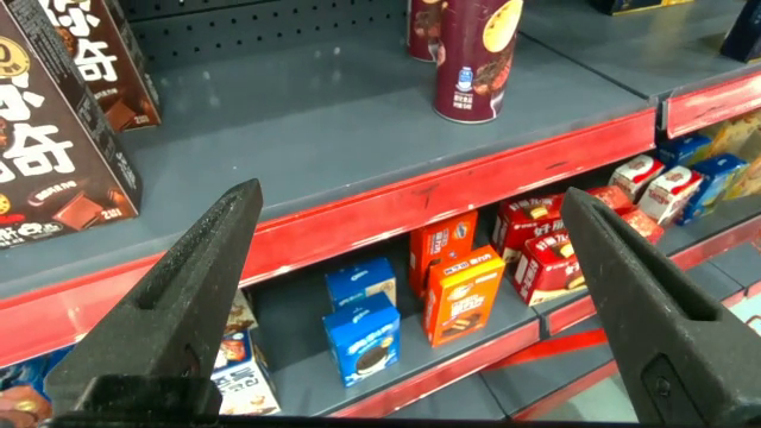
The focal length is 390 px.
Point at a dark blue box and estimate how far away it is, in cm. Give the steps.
Position in the image: (363, 326)
Edges: (331, 351), (398, 327)
Apparent size = √((398 - 331)² + (351 - 327)²) = 71 px
Real size ≈ 9.9 cm
Depth = focal length × real size / apparent size = 390 × 9.9 / 71 = 54.4 cm
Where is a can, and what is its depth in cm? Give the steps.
Position in the image: (479, 21)
Edges: (438, 56), (510, 63)
Apparent size = √((510 - 438)² + (63 - 56)²) = 72 px
Real size ≈ 6.1 cm
Depth = focal length × real size / apparent size = 390 × 6.1 / 72 = 33.0 cm
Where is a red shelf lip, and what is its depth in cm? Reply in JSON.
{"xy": [702, 107], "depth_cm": 42.5}
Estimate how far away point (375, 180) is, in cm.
30.3
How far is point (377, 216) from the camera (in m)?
0.305
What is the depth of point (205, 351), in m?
0.091
